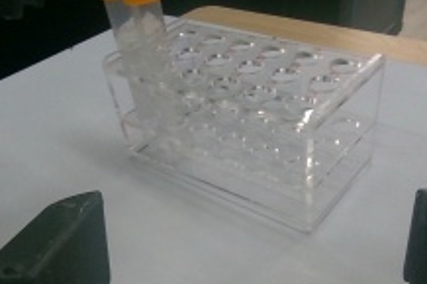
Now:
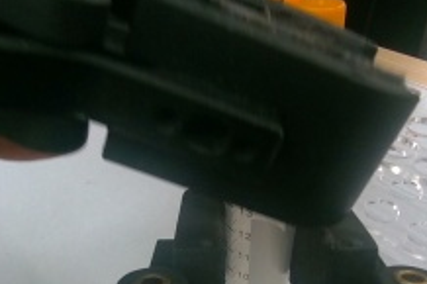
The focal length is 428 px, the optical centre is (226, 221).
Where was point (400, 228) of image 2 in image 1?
[240, 151]
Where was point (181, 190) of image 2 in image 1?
[81, 160]
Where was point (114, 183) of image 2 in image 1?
[22, 163]
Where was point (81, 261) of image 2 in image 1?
out of view
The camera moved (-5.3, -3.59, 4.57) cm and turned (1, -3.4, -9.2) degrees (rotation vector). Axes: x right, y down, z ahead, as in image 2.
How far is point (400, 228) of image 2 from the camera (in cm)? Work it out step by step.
Same point in image 1: (240, 151)
Lens distortion: small
Corrected for the turn = (240, 151) rotated by (-1, 3.4, 9.2) degrees = (276, 164)
Parallax in x = 276 - 400 = -124 px
Pixels from centre = 276 - 226 = 50 px
Depth = (focal length · move right - pixels from centre · move ahead) / parallax = (428 · (-5.3) - 50 · 4.57) / (-124) = (-2268.4 - 228.5) / (-124) = -2496.9 / (-124) = 20.1 cm
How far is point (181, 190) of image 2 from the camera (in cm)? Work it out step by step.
Same point in image 1: (81, 160)
Lens distortion: small
Corrected for the turn = (81, 160) rotated by (-1, 3.4, 9.2) degrees = (120, 149)
Parallax in x = 120 - 181 = -61 px
Pixels from centre = 120 - 226 = -106 px
Depth = (focal length · move right - pixels from centre · move ahead) / parallax = (428 · (-5.3) - (-106) · 4.57) / (-61) = (-2268.4 - (-484.42)) / (-61) = -1783.98 / (-61) = 29.2 cm
